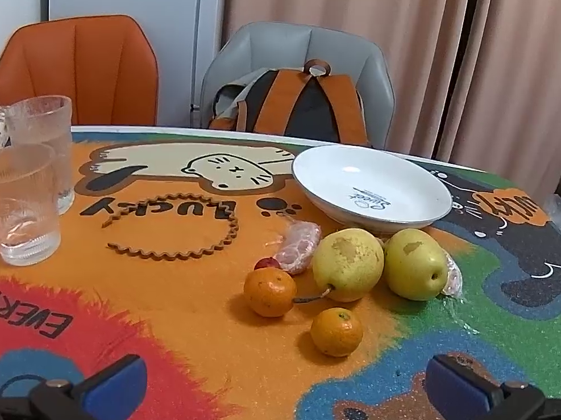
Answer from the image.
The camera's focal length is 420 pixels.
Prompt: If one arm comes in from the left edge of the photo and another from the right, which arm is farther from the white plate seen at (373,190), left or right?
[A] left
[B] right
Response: A

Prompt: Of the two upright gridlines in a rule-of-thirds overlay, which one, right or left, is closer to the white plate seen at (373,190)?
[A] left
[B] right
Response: B

